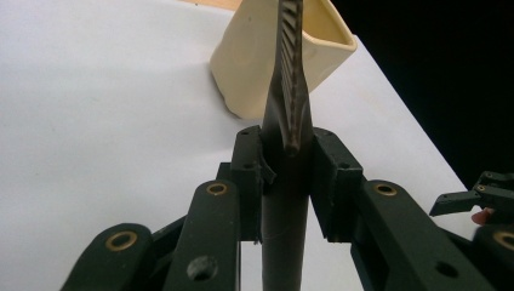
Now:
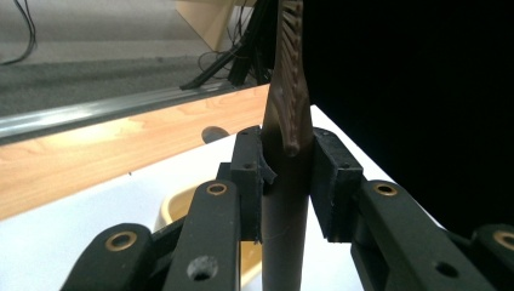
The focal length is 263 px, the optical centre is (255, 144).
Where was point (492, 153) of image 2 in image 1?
[499, 144]
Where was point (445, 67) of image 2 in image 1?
[479, 53]
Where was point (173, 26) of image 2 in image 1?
out of view
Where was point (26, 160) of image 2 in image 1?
out of view
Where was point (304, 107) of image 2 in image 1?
on the gripper
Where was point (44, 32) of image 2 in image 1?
out of view
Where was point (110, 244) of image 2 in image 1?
on the gripper
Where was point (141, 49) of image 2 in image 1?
out of view
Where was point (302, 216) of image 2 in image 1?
on the gripper
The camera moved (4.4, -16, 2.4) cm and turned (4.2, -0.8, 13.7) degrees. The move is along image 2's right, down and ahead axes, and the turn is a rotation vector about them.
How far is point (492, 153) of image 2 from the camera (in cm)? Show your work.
Match in image 1: (499, 144)
Lens distortion: small
With the camera's turn undone = (499, 144) rotated by (-4.2, 0.8, -13.7) degrees = (500, 104)
Shift in y = 104 - 153 = -49 px
Pixels from centre = 104 - 144 = -40 px
Depth = (focal length · move down - pixels from centre · move ahead) / shift = (263 · (-16) - (-40) · 2.4) / (-49) = (-4208 - (-96)) / (-49) = -4112 / (-49) = 83.9 cm
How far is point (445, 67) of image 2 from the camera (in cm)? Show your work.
Match in image 1: (479, 53)
Lens distortion: small
With the camera's turn undone = (479, 53) rotated by (-4.2, 0.8, -13.7) degrees = (453, 24)
Shift in y = 24 - 67 = -43 px
Pixels from centre = 24 - 144 = -120 px
Depth = (focal length · move down - pixels from centre · move ahead) / shift = (263 · (-16) - (-120) · 2.4) / (-43) = (-4208 - (-288)) / (-43) = -3920 / (-43) = 91.2 cm
